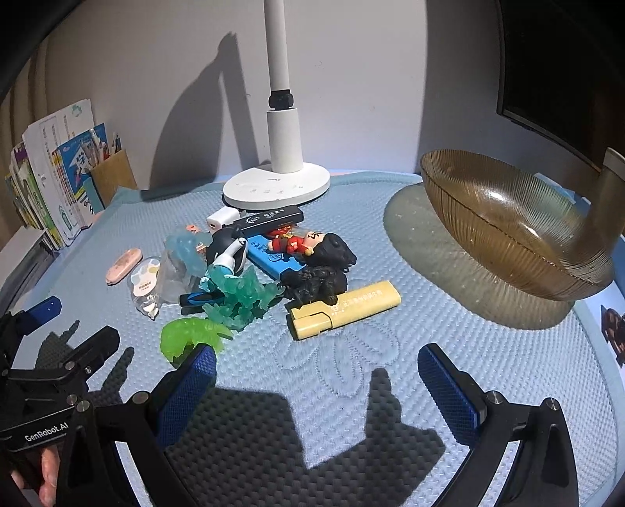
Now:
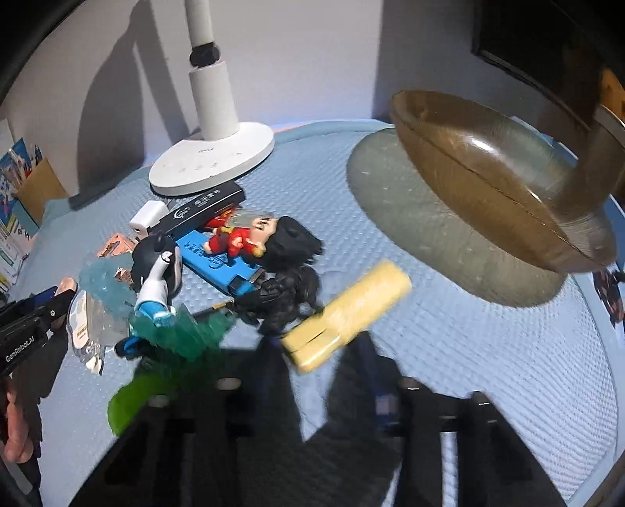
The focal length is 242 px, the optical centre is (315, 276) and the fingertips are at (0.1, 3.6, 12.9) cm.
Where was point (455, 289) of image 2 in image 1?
[455, 305]
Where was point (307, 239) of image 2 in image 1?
[345, 251]
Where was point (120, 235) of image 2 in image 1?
[195, 227]
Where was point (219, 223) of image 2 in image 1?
[281, 233]
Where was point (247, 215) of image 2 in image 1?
[302, 231]
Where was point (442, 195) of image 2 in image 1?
[456, 235]
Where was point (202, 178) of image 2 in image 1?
[269, 199]
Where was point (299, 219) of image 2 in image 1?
[341, 237]
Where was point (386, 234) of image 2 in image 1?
[406, 260]
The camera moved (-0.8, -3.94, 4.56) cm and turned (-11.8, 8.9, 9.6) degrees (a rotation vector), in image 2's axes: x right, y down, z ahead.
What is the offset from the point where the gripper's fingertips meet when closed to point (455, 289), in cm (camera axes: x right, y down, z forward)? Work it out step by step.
Same point in image 1: (455, 305)
Lens distortion: large, but it has little effect on this depth
Corrected for the turn = (455, 305) rotated by (11.8, -8.9, -9.6) degrees = (408, 236)
Shift in y = 236 − 289 = -53 px
Pixels from centre = 236 − 276 = -40 px
Depth = (focal length × move down − pixels from centre × move ahead) / shift = (242 × (-3.94) − (-40) × 4.56) / (-53) = (-953.48 − (-182.4)) / (-53) = -771.08 / (-53) = 14.5 cm
Right of the camera ≈ 9.6 cm
Down from the camera ≈ 0.9 cm
From the fingertips = (right, down, depth) − fingertips = (9.6, 0.9, 14.5) − (0.1, 3.6, 12.9) = (9.5, -2.7, 1.6) cm
Between the fingers? no
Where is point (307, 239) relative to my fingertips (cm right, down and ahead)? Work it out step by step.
Same point in image 1: (345, 251)
Lens distortion: small
Corrected for the turn = (345, 251) rotated by (11.8, -8.9, -9.6) degrees = (299, 197)
Shift in y = 197 − 239 = -42 px
Pixels from centre = 197 − 276 = -79 px
Depth = (focal length × move down − pixels from centre × move ahead) / shift = (242 × (-3.94) − (-79) × 4.56) / (-42) = (-953.48 − (-360.24)) / (-42) = -593.24 / (-42) = 14.1 cm
Right of the camera = (x − centre x) × depth / focal length = (307 − 315) × 14.1 / 242 = -0.5 cm
Down from the camera = (y − centre y) × depth / focal length = (239 − 276) × 14.1 / 242 = -2.2 cm
From the fingertips = (right, down, depth) − fingertips = (-0.5, -2.2, 14.1) − (0.1, 3.6, 12.9) = (-0.6, -5.8, 1.2) cm
Between the fingers? no
